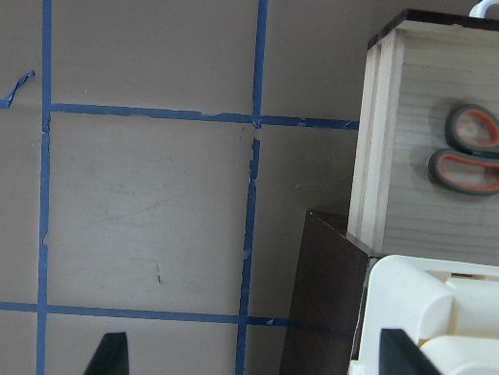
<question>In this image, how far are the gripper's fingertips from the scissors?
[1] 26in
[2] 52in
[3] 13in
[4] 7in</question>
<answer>[3]</answer>
